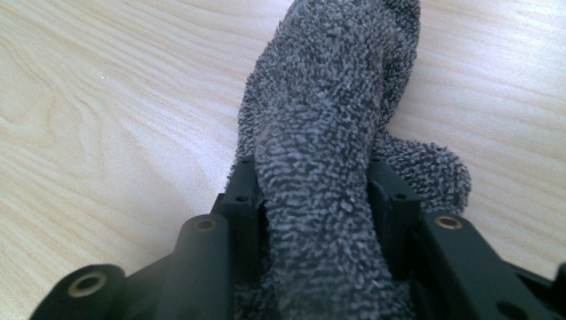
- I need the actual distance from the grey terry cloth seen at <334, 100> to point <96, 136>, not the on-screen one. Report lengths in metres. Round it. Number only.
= 0.13
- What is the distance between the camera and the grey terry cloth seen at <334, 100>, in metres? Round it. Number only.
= 0.08
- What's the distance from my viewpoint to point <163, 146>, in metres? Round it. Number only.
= 0.14
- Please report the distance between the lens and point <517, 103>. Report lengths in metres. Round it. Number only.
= 0.14
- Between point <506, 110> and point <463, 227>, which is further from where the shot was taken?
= point <506, 110>
